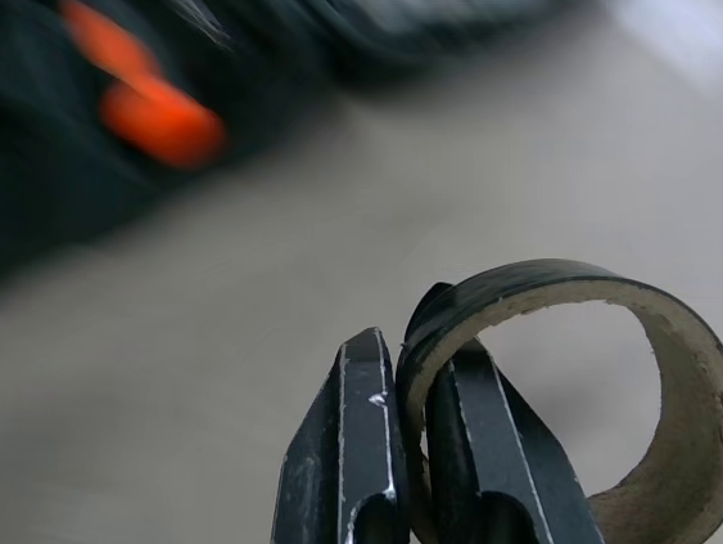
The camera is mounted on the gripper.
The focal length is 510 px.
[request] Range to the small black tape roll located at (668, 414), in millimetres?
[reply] 88 mm
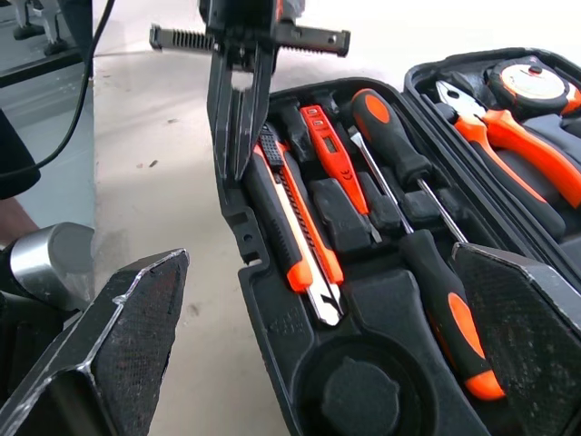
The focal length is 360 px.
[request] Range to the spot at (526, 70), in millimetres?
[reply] 264 mm
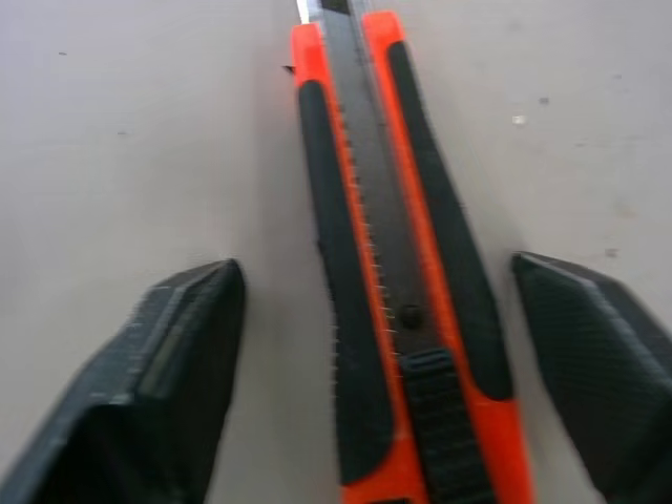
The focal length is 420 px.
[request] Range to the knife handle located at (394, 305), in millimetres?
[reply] 84 mm
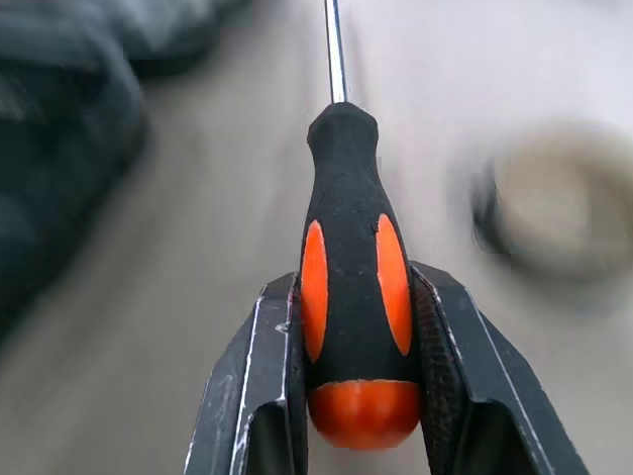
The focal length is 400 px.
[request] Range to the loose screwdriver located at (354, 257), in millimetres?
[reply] 80 mm
